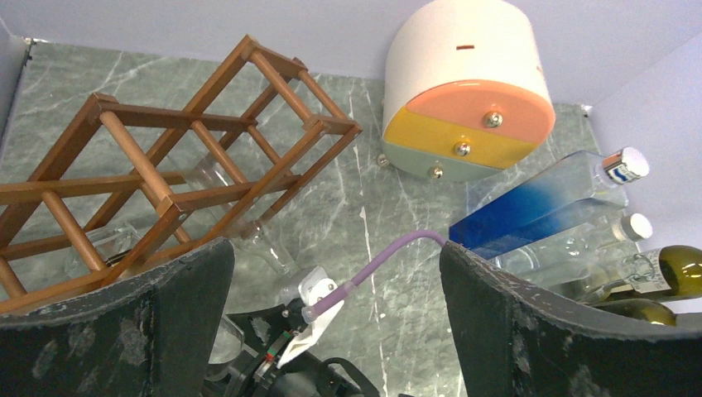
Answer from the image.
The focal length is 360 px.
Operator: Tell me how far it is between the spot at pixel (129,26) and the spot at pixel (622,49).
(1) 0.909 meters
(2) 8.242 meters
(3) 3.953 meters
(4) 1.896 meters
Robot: (1) 0.909 meters
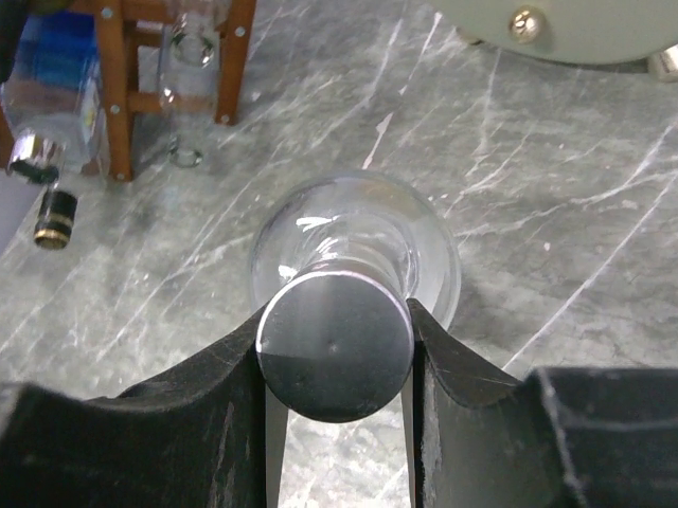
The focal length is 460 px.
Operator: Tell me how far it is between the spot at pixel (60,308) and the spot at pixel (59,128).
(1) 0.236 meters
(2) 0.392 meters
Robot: (1) 0.236 meters
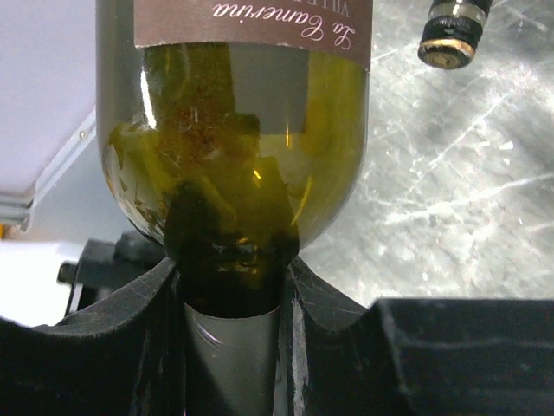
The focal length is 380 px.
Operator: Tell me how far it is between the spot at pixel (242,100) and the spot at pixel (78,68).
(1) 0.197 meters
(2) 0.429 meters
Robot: (2) 0.429 meters
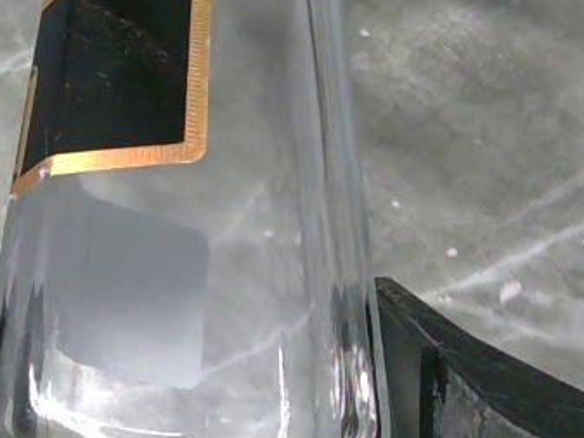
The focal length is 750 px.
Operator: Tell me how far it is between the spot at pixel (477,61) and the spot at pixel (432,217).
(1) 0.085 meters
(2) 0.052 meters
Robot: (2) 0.052 meters
